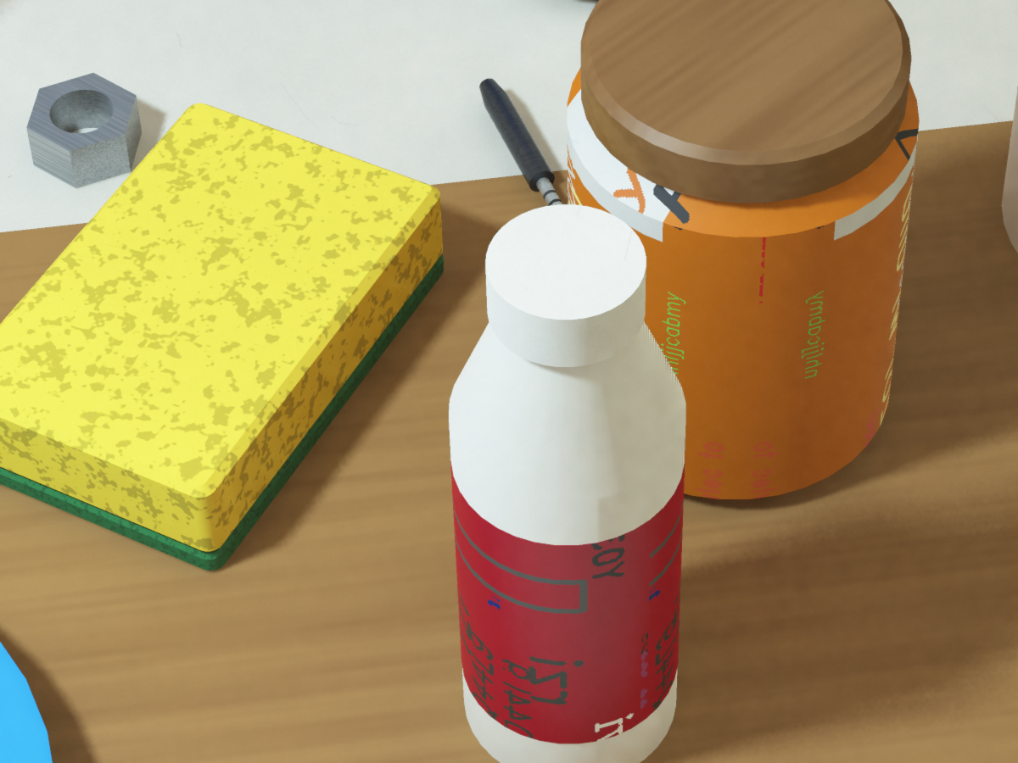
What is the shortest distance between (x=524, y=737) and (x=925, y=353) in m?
0.156

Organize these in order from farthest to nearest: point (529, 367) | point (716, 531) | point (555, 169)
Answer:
point (555, 169) > point (716, 531) > point (529, 367)

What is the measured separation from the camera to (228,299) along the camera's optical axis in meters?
0.714

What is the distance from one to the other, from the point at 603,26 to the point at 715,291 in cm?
6.1

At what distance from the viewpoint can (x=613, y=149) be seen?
0.642 metres

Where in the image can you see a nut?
(79,113)

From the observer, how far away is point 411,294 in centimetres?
74.6

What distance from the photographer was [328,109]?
803mm

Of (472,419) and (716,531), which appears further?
(716,531)

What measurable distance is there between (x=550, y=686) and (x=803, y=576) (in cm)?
8.7

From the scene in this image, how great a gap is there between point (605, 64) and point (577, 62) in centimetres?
17.1

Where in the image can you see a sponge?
(209, 331)

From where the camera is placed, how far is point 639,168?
63.8 cm

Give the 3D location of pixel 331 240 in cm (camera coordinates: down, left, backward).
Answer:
(-3.4, 4.2, -72.6)

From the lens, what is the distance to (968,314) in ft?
2.445

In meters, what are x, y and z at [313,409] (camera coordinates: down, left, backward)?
(0.006, 0.046, -0.712)

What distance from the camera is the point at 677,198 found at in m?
0.639

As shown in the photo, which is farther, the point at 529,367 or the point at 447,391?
the point at 447,391

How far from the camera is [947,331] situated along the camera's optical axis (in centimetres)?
74.2
